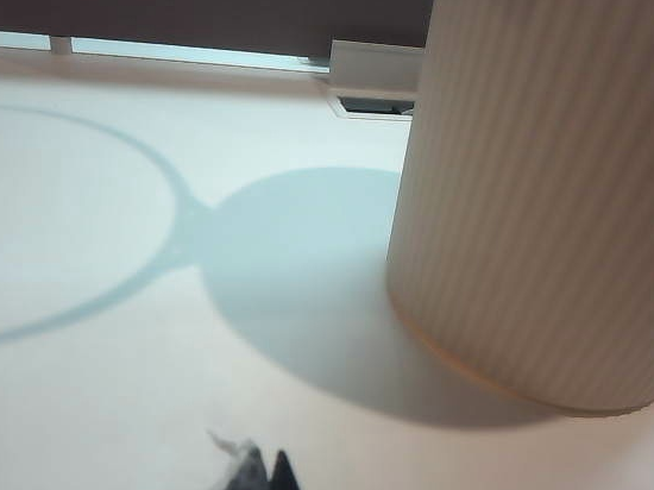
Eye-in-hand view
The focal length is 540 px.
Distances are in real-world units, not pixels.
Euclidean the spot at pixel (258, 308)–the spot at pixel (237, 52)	48.6 cm
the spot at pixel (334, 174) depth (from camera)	48.6 cm
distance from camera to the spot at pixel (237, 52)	70.5 cm
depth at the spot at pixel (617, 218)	21.7 cm
